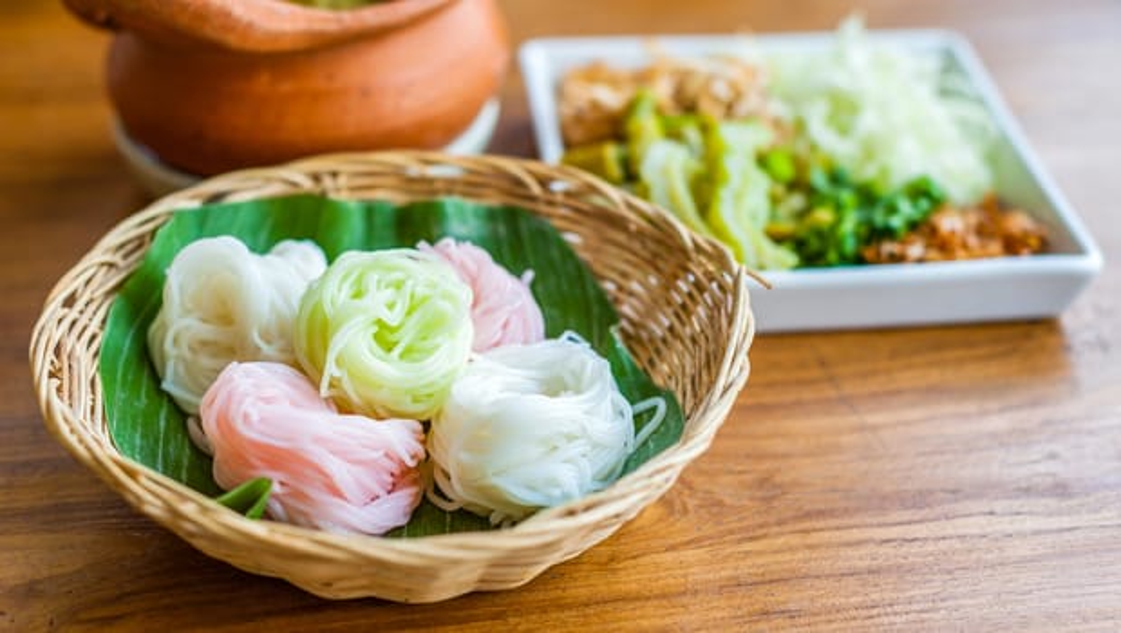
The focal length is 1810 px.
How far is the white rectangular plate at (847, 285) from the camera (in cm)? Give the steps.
Endpoints: (519, 52), (1102, 263)
Actual span ≈ 22.8 cm
Apparent span = √((1102 - 519)² + (263 - 52)²) = 620 px
Depth = focal length × actual span / apparent span = 1810 × 22.8 / 620 = 66.6 cm
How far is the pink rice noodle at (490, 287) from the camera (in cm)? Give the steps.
Endpoints: (418, 243), (543, 339)
Actual span ≈ 5.2 cm
Apparent span = √((543 - 418)² + (339 - 243)²) = 158 px
Depth = focal length × actual span / apparent span = 1810 × 5.2 / 158 = 59.6 cm
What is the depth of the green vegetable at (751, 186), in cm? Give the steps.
Endpoints: (725, 121), (758, 270)
Actual span ≈ 5.7 cm
Apparent span = √((758 - 725)² + (270 - 121)²) = 153 px
Depth = focal length × actual span / apparent span = 1810 × 5.7 / 153 = 67.4 cm
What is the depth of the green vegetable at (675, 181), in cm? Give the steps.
Endpoints: (668, 139), (694, 230)
Actual span ≈ 3.6 cm
Apparent span = √((694 - 668)² + (230 - 139)²) = 95 px
Depth = focal length × actual span / apparent span = 1810 × 3.6 / 95 = 68.6 cm
